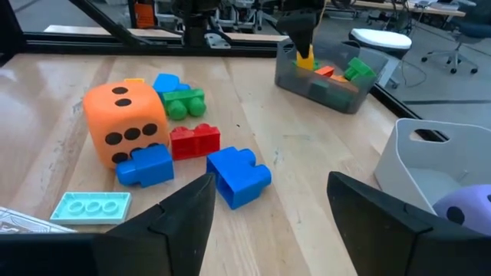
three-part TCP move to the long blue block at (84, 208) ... Left 17.2 cm, then down 9.5 cm, then forward 10.8 cm.
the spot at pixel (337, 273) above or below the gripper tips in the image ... Below.
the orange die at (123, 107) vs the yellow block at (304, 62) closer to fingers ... The orange die.
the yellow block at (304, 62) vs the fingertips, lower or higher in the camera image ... Higher.
